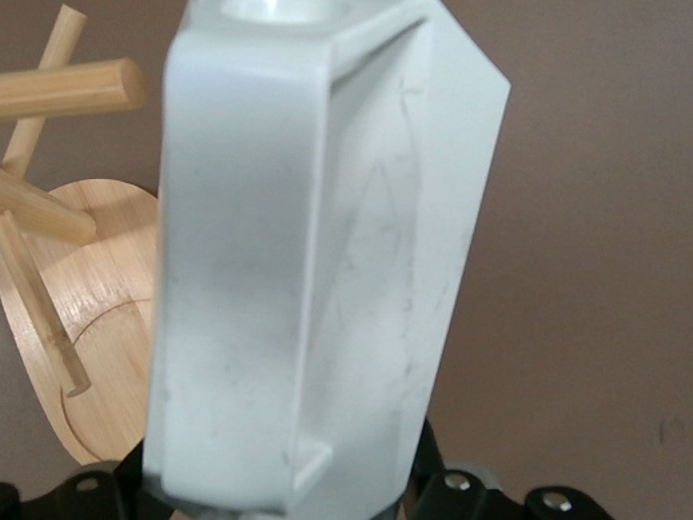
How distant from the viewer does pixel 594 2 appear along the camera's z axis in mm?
472

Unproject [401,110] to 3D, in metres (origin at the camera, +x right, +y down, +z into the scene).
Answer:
(0.009, -0.025, 0.087)

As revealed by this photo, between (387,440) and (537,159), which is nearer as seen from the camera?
(387,440)

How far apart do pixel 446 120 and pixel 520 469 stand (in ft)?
1.342

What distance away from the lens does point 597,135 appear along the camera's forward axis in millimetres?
464

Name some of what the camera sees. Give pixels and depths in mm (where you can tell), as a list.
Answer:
- cup (323,262)
- peg (15,95): 102 mm

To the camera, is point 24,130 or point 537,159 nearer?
point 24,130

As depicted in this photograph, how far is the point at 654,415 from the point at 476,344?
0.179 m

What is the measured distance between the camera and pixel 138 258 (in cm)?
36.3

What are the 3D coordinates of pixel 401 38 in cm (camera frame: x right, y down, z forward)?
(0.9, -3.6, 8.3)

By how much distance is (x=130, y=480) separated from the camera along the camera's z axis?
117 millimetres

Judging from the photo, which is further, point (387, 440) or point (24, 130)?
point (24, 130)

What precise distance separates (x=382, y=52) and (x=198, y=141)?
3.2cm

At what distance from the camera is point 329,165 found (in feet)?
0.258

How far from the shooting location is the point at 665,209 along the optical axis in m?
0.476

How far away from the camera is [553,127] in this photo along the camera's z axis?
45.5cm

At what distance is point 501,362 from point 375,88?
15.22 inches

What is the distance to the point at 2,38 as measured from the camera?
1.182 ft
